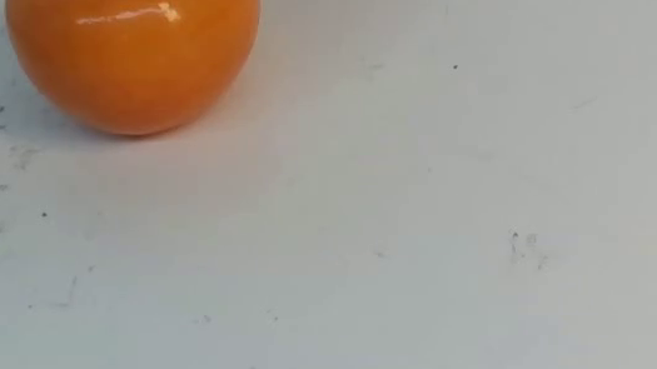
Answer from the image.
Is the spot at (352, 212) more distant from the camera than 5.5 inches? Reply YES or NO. YES
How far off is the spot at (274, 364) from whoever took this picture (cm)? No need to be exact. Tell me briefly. From the viewpoint of this photo, the spot at (274, 364) is 30 centimetres away.
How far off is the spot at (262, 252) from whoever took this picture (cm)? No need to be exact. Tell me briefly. Seen from the camera, the spot at (262, 252) lies at a depth of 34 centimetres.
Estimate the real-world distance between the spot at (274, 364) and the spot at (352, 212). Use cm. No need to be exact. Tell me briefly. Measured in 3D, the distance from the spot at (274, 364) to the spot at (352, 212) is 7 centimetres.
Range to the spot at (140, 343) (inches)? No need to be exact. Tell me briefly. The range from the camera to the spot at (140, 343) is 12 inches.
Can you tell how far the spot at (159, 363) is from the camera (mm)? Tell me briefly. Along the camera's viewing axis, the spot at (159, 363) is 306 millimetres out.
